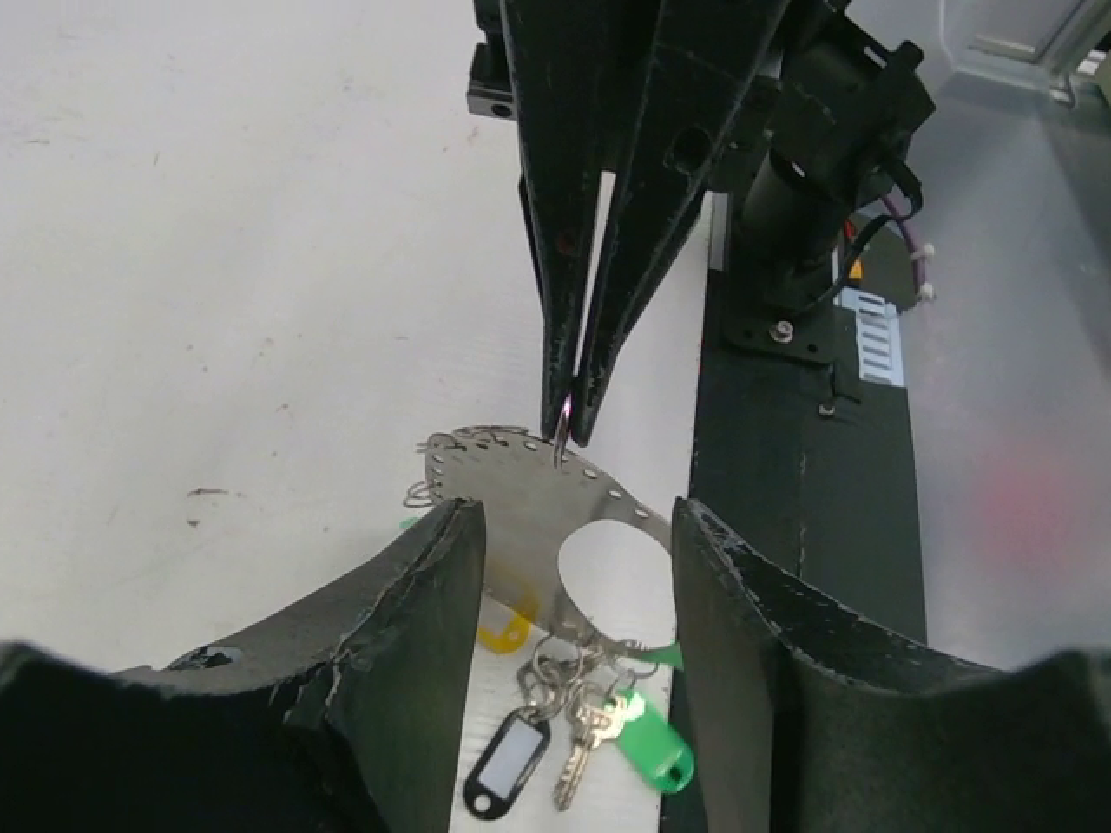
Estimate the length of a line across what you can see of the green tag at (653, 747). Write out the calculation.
True size ≈ 4.0 cm
Opposite edges: (625, 715), (687, 785)
Size in pixels = √((687 − 625)² + (785 − 715)²) = 94 px
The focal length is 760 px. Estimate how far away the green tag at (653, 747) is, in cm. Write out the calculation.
Distance = focal length × true size ÷ size in pixels = 760 × 4.0 ÷ 94 = 32.3 cm
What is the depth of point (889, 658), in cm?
7.2
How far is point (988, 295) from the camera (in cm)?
52.1
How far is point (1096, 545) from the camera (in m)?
0.430
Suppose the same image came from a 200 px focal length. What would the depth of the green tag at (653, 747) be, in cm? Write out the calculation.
Distance = focal length × true size ÷ size in pixels = 200 × 4.0 ÷ 94 = 8.5 cm
